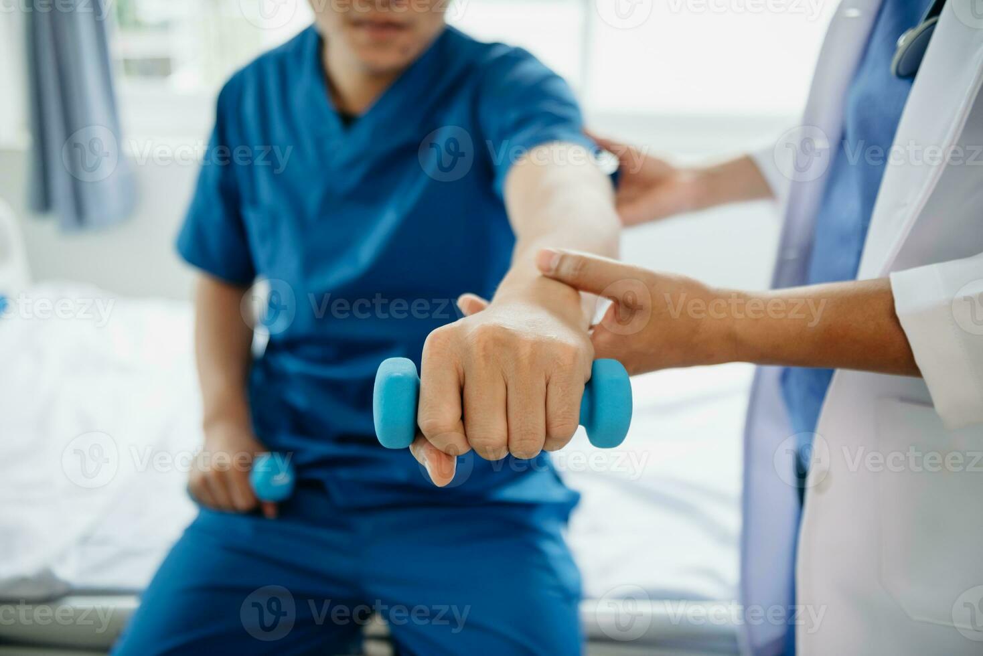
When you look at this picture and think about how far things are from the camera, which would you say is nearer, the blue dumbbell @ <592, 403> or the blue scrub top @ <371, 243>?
Should be the blue dumbbell.

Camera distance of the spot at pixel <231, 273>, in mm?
Estimated at 1301 mm.

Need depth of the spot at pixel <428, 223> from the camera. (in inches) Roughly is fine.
Depth: 45 in.

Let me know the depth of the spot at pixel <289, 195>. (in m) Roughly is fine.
Around 1.20 m.

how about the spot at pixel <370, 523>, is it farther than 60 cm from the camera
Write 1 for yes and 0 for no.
1

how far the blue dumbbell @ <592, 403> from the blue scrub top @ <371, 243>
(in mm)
Roughly 447 mm in a straight line.

